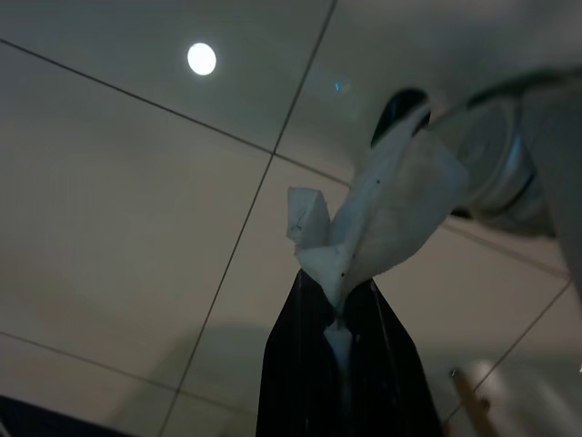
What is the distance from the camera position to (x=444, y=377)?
84.8cm

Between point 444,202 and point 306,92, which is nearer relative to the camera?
point 444,202

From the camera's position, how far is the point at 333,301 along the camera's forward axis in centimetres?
7.7

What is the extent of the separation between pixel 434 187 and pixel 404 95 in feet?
1.772

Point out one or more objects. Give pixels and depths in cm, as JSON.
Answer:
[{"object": "crumpled white paper tissue", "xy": [382, 214], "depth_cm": 8.6}]

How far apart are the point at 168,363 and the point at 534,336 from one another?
2.749 ft

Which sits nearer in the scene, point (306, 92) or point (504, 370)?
point (306, 92)

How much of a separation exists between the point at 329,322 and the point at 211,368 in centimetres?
92.3

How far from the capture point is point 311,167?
26.03 inches

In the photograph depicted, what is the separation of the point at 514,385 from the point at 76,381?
105.7 centimetres

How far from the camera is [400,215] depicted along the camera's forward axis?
89 mm

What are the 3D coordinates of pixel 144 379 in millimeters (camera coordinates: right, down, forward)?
(-385, 416, 943)

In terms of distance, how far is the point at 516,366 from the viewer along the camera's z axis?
825mm

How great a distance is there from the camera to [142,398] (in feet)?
3.132

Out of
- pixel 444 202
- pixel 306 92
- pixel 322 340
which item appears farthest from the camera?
pixel 306 92

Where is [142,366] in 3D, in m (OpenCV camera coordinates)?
(-0.378, 0.371, 0.914)

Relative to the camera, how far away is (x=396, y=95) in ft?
1.937

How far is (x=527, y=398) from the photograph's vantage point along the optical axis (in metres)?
0.869
